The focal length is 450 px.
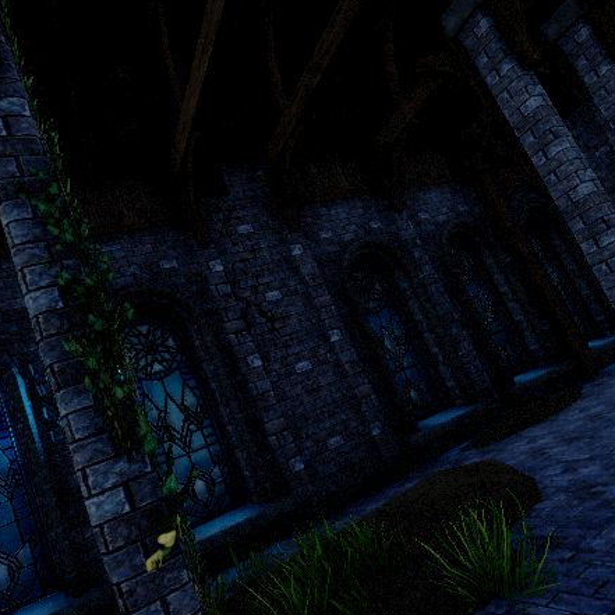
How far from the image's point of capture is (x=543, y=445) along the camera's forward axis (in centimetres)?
679

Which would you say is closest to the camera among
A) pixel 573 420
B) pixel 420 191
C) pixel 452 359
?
pixel 573 420

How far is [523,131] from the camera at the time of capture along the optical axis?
320 inches

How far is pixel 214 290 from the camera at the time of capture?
8104 millimetres

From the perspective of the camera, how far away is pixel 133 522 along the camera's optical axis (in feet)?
9.26

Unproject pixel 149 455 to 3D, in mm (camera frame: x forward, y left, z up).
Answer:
(2984, 1123, -1056)

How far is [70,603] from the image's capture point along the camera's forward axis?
199 inches

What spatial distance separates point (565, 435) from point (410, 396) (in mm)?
3245

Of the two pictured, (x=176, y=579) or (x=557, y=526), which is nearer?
(x=176, y=579)

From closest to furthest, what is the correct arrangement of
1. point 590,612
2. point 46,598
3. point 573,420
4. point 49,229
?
point 590,612 → point 49,229 → point 46,598 → point 573,420

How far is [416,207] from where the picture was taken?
11.6 m

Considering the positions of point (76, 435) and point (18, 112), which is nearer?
point (76, 435)

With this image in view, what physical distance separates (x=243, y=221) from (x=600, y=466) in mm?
6961

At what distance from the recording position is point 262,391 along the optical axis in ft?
25.4

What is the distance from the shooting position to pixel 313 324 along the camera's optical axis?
29.1ft

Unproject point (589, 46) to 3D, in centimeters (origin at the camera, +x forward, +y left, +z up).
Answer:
(998, -542, 501)

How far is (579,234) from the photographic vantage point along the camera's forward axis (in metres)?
7.70

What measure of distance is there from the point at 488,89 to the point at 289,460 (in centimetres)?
731

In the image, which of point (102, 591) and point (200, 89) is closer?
point (102, 591)

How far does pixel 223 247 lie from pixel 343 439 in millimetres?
4293

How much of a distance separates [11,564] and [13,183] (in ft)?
17.4

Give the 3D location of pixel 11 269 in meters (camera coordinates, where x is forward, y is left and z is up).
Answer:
(6.72, 4.71, 0.59)

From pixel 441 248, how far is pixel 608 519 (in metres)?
8.08
